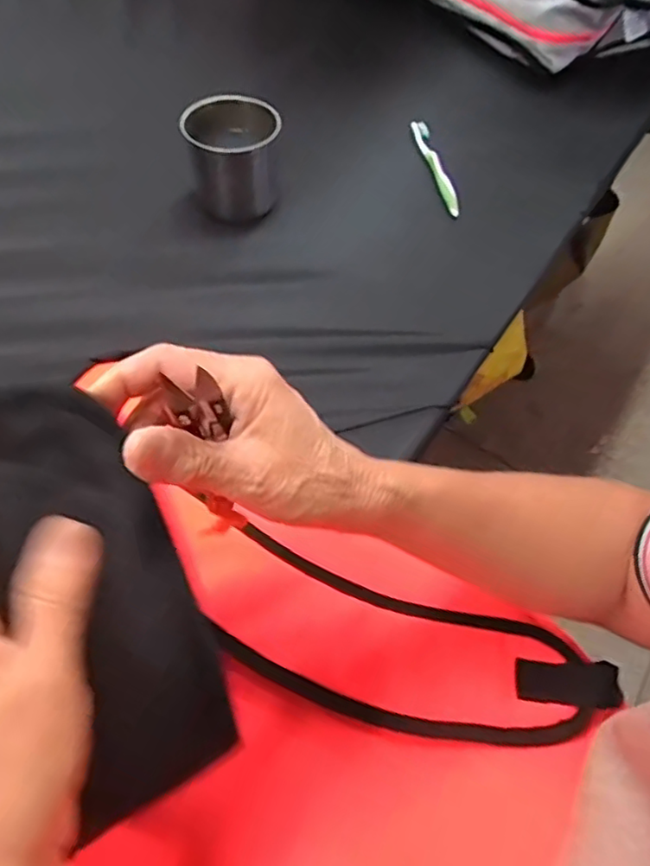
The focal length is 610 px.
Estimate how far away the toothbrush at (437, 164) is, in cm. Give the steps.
Edge pixels: (414, 120), (458, 218)
Actual size parallel to the image plane: about 13.5 cm
Size in pixels = sqrt((458 - 414)^2 + (218 - 120)^2) = 107 px
Distance = focal length * actual size / size in pixels = 610 * 13.5 / 107 = 77.0 cm
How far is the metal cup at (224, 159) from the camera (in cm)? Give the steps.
Edge pixels: (231, 94), (232, 225)
Actual size parallel to the image plane: about 14.9 cm
Size in pixels = sqrt((232 - 231)^2 + (225 - 94)^2) = 131 px
Distance = focal length * actual size / size in pixels = 610 * 14.9 / 131 = 69.4 cm
